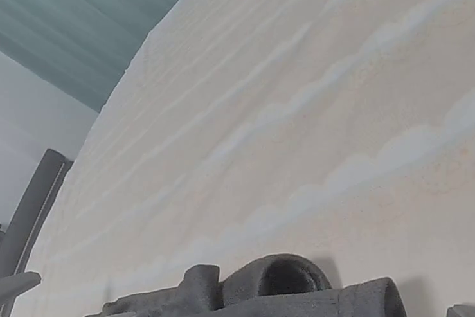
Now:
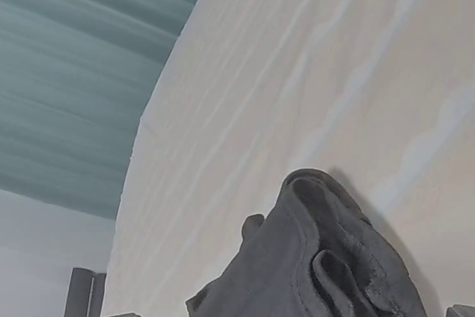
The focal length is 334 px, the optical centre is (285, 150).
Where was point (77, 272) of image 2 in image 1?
[50, 153]
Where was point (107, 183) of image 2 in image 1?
[103, 78]
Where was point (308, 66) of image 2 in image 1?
[241, 148]
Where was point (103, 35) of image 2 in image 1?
out of view
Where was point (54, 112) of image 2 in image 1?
out of view
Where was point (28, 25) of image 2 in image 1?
out of view
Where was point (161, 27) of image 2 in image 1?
out of view
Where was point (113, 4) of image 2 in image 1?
out of view
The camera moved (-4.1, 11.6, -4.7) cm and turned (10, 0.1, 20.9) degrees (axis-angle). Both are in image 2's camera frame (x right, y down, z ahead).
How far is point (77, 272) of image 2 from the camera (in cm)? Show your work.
In image 1: (50, 153)
Lens distortion: too large to triangulate
Estimated depth ≈ 205.8 cm
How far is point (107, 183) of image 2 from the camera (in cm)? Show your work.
In image 1: (103, 78)
Lens distortion: too large to triangulate
Estimated depth ≈ 218.4 cm
